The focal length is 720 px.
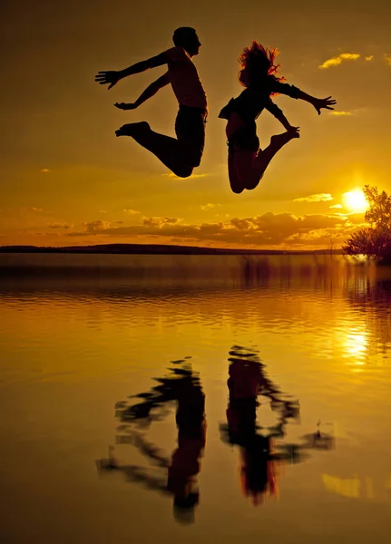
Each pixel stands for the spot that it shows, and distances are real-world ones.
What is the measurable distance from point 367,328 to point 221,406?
441 inches

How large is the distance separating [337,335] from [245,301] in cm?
1321

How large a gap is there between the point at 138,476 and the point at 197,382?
5520mm

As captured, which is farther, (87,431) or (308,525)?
(87,431)

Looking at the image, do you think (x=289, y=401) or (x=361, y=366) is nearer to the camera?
(x=289, y=401)

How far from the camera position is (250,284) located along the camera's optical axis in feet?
174

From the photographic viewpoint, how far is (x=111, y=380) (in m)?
12.7

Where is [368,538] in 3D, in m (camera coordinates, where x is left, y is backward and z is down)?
(-1.36, -5.64, 2.09)

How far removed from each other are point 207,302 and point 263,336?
12341 mm

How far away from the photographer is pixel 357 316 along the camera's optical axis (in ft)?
80.5

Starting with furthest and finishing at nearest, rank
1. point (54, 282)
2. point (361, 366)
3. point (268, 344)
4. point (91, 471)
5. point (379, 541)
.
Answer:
1. point (54, 282)
2. point (268, 344)
3. point (361, 366)
4. point (91, 471)
5. point (379, 541)

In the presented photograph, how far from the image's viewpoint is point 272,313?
26.0 metres

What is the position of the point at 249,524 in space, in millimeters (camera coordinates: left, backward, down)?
(-446, -5883, 2072)

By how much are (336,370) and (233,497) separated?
7.49 meters

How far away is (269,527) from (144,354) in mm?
10334

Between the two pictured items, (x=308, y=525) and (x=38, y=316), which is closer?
(x=308, y=525)

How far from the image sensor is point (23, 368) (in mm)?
14047

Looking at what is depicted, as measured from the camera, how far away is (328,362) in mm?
14594

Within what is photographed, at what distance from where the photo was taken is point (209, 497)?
645 cm

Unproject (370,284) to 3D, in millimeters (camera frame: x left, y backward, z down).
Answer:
(-12660, -51875, 886)

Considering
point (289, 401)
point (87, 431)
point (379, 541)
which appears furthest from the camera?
point (289, 401)

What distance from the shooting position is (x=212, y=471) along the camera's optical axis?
7.13 metres

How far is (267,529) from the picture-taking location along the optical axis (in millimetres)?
5797
